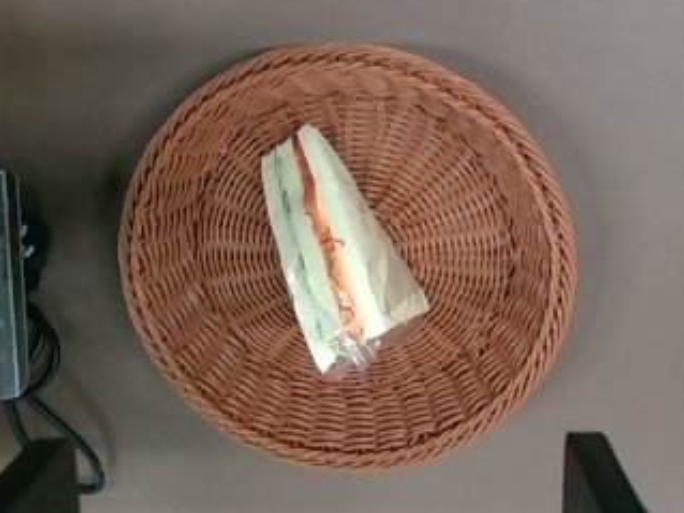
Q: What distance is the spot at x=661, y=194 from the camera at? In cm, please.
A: 55
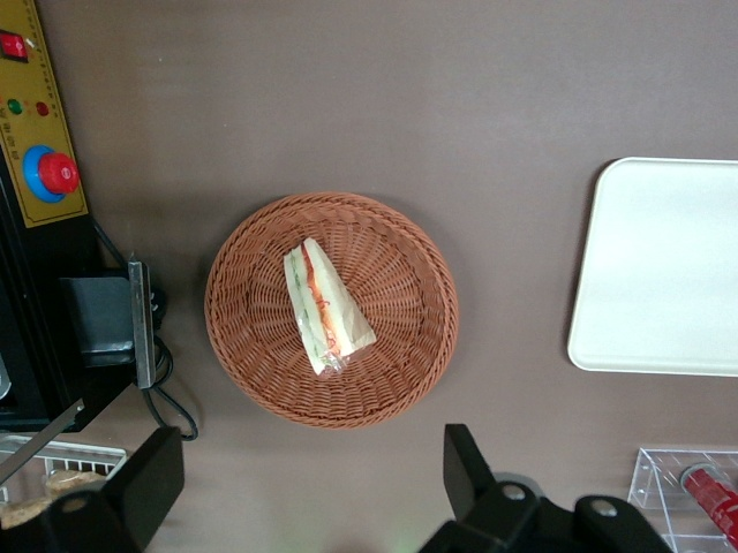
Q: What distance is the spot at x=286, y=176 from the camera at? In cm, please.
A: 52
